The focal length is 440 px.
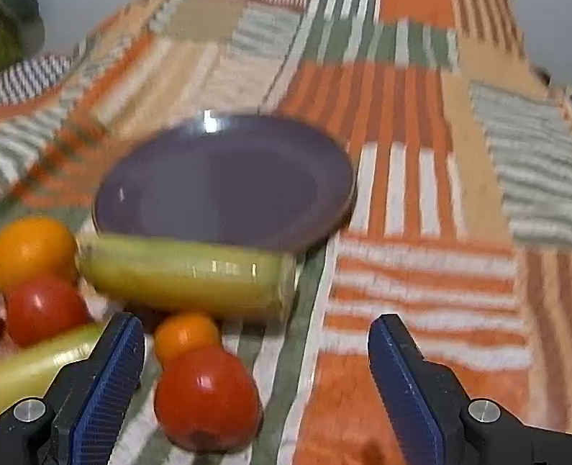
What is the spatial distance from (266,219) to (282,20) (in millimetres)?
383

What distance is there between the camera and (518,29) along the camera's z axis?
59.2cm

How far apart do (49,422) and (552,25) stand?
5.288 feet

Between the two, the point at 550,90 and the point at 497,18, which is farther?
the point at 497,18

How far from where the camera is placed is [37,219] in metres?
0.261

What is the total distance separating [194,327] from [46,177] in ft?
0.818

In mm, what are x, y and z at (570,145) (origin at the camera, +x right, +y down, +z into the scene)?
(296, -86, 385)

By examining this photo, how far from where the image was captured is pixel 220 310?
21.5cm

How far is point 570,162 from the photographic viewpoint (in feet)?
1.144

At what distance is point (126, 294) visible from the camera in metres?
0.216

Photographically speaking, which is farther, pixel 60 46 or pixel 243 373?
pixel 60 46

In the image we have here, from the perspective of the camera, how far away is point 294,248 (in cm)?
25.9

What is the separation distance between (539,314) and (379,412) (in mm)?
119

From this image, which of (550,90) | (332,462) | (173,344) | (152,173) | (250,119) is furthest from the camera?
(550,90)

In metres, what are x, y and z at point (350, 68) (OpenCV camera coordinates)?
(0.076, -0.186, 0.483)

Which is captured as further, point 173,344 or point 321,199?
point 321,199

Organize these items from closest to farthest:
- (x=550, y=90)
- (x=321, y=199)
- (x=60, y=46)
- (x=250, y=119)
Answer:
(x=321, y=199), (x=250, y=119), (x=550, y=90), (x=60, y=46)

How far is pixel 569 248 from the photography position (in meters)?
0.262

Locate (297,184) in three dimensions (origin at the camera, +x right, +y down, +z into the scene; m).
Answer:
(0.009, -0.035, 0.328)

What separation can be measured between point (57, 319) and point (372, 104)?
34.9 centimetres

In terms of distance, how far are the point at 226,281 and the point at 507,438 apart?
16.1 centimetres

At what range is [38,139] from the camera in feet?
1.373

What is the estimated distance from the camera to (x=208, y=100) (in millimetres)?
452
